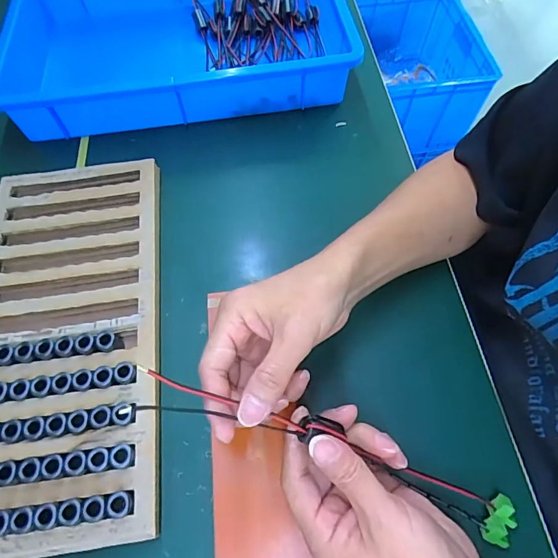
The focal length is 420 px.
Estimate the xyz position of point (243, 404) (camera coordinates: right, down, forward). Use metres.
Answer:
(-0.023, 0.078, 0.272)

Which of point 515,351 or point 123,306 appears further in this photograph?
point 123,306

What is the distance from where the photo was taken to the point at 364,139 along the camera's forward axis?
19.77 inches

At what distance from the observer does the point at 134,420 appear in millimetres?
347

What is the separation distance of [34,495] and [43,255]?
215 mm

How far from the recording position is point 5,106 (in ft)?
1.40

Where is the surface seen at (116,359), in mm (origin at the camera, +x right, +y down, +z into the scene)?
(-144, 70, 370)

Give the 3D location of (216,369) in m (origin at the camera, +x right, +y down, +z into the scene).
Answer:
(-0.042, 0.060, 0.284)

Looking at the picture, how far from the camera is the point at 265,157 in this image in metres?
0.50

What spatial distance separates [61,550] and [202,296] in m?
0.22

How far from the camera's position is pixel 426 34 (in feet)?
3.82

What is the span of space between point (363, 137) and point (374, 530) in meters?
0.40

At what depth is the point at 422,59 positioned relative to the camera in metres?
1.18

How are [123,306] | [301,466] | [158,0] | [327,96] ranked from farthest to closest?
[158,0] → [327,96] → [123,306] → [301,466]

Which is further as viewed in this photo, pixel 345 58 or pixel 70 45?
pixel 70 45

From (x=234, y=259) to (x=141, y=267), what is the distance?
0.09m

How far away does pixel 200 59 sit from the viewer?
22.10 inches

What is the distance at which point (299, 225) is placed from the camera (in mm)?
471

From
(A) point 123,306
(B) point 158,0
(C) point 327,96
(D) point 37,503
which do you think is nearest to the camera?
(D) point 37,503

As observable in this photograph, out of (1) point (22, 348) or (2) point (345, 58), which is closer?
(1) point (22, 348)

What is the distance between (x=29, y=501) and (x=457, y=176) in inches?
17.63

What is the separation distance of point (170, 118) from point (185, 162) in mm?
57

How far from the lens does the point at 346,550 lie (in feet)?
0.90
